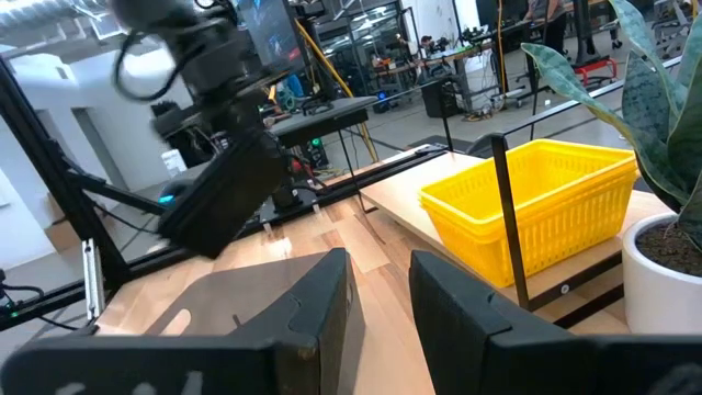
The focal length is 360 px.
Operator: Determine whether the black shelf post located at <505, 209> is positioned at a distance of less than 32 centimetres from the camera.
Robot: yes
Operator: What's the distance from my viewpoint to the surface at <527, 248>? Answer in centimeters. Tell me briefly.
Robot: Estimated at 27.6 centimetres.
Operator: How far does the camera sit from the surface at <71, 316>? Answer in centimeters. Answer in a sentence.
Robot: It's roughly 62.5 centimetres from the lens.
